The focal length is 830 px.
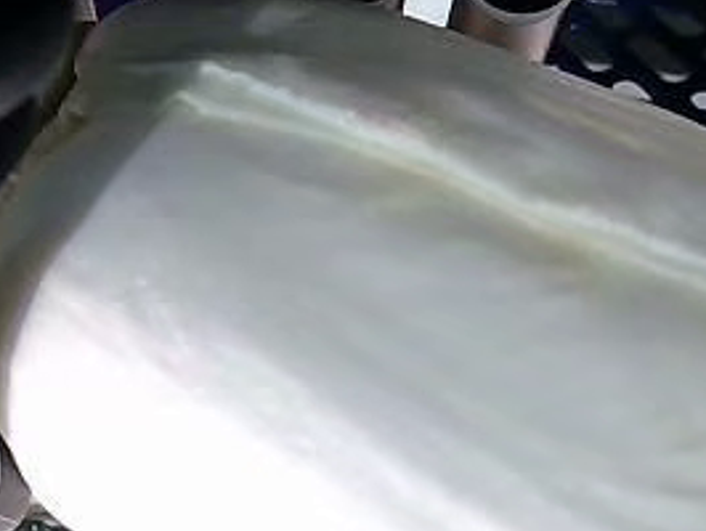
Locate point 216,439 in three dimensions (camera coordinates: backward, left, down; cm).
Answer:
(-8.2, 1.4, 1.7)

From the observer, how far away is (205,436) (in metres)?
0.08

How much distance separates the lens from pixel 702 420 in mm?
81

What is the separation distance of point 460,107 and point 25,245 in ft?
0.16

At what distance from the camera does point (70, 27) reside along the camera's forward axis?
0.07 meters

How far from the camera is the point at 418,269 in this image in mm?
87

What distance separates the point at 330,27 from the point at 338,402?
1.81 inches

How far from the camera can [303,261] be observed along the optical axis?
3.41 inches

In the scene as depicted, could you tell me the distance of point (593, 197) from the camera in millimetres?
89

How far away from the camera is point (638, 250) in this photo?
0.286 ft

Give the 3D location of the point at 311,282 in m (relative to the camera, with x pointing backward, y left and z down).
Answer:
(-0.086, 0.004, 0.002)

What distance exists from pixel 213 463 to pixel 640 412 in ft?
0.14

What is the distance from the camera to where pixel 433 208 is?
0.09 metres

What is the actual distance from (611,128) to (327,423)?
1.77 inches

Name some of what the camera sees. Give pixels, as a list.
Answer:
- cabbage [529, 476]
